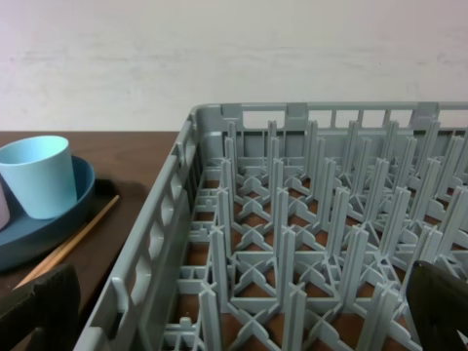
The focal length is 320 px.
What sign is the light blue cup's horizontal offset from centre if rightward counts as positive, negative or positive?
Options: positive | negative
negative
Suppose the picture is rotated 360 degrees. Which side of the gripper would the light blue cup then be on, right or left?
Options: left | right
left
